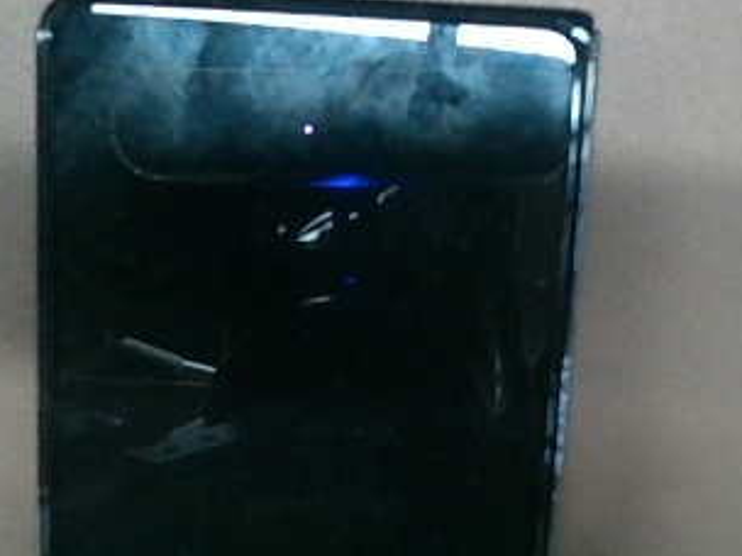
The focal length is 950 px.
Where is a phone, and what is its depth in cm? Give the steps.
Pixel: (311, 198)
Edge pixels: (40, 421), (562, 421)
Apparent span = 562 - 40 = 522 px
Real span ≈ 6.9 cm
Distance from the camera = focal length × real span / apparent span = 950 × 6.9 / 522 = 12.6 cm
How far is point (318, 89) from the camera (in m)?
0.12
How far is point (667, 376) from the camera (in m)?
0.14
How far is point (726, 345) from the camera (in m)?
0.14
